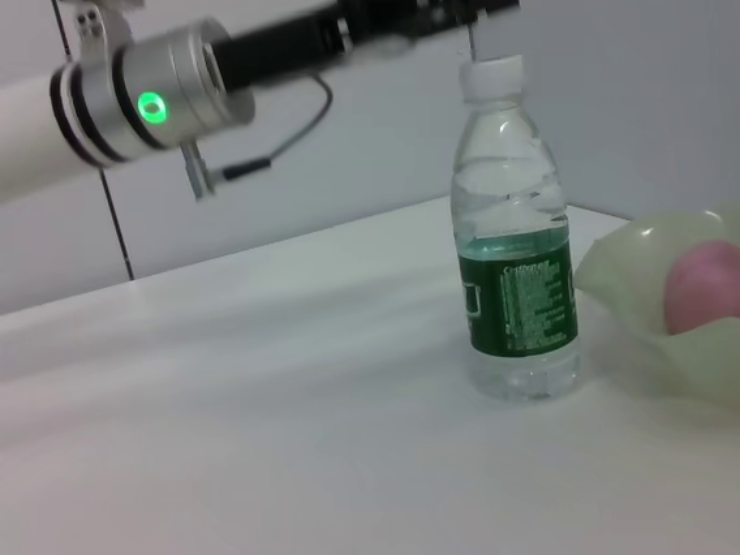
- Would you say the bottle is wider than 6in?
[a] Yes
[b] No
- [b]
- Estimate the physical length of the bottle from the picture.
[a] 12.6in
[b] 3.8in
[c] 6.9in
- [c]
